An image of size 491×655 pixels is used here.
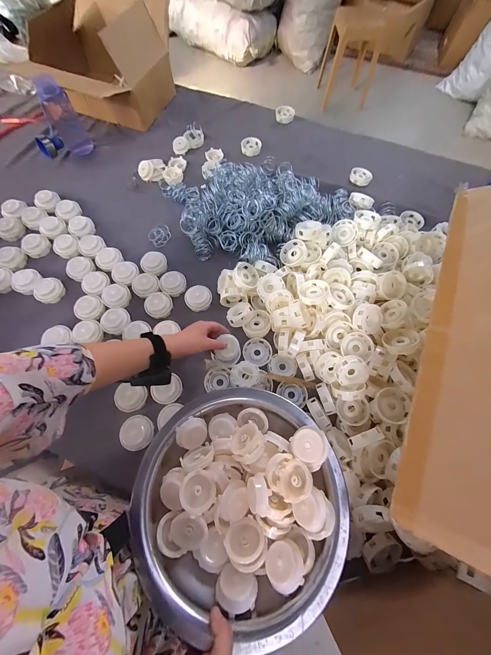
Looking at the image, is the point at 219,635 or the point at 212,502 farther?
the point at 212,502

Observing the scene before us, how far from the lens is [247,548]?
341 millimetres

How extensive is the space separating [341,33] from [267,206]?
1.93 metres

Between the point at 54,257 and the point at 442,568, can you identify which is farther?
the point at 54,257

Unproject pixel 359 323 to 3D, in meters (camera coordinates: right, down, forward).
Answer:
(0.220, -0.008, 0.492)

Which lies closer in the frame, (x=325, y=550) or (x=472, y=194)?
(x=325, y=550)

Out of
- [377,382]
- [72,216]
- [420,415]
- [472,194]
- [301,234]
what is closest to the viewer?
[420,415]

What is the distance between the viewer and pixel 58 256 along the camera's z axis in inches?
24.25

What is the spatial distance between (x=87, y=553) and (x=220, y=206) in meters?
0.61

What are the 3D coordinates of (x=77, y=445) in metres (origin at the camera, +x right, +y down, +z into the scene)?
(-0.329, 0.231, 0.499)

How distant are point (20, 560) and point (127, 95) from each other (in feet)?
3.11

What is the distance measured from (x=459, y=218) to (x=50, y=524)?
1.928 feet

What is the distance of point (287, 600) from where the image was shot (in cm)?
30.9

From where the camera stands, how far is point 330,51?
5.863 ft

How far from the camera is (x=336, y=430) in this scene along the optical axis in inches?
18.61

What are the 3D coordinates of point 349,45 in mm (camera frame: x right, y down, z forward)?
(680, -1844, 1667)

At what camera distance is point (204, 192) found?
59.1cm

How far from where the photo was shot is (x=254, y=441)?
37.5 centimetres

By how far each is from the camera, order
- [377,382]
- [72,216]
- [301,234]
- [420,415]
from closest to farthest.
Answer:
[420,415] < [377,382] < [301,234] < [72,216]

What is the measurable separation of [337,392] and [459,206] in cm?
34.6

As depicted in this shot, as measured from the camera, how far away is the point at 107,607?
20.8cm

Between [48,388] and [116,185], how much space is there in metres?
0.65

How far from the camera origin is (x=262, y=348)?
0.55m
